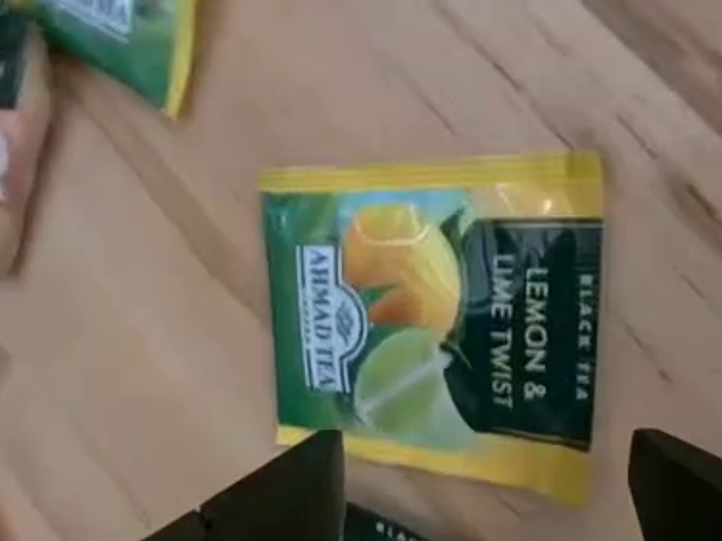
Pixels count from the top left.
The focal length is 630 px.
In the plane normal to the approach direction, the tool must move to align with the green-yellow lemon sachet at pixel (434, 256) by 1.2 cm to the left and 2.8 cm up.
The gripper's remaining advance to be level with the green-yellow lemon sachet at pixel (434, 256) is 3.2 cm.
